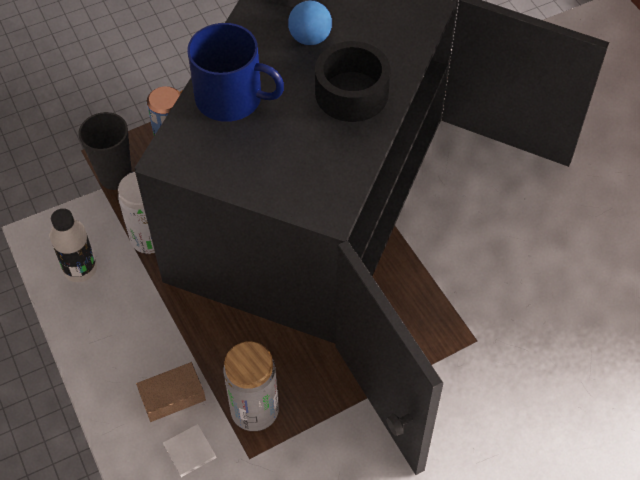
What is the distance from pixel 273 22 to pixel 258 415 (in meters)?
0.541

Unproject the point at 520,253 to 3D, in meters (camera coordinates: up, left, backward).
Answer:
(-0.020, -0.301, -1.593)

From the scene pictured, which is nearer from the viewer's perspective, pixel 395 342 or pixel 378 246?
pixel 395 342

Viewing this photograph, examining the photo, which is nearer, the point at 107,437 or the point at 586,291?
the point at 107,437

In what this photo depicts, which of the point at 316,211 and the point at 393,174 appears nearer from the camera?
the point at 316,211

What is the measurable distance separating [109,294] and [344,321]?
37.5 cm

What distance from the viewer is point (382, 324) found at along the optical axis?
1.250 m

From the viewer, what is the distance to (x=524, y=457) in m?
1.417

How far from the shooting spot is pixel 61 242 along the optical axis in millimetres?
1486

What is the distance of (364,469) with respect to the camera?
1408mm

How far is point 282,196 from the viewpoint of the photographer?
51.95 inches

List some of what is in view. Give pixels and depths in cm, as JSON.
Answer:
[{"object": "mug", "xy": [229, 87], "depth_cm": 133.1}, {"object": "box", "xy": [171, 391], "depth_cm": 143.9}]

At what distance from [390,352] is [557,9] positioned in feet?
6.624

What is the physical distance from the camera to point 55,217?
4.826ft

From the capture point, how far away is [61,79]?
2.891 m

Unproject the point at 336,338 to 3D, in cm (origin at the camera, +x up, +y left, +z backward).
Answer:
(-13.7, -2.3, -147.9)

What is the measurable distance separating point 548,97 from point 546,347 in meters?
0.371

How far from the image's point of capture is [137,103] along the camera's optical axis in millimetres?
2843
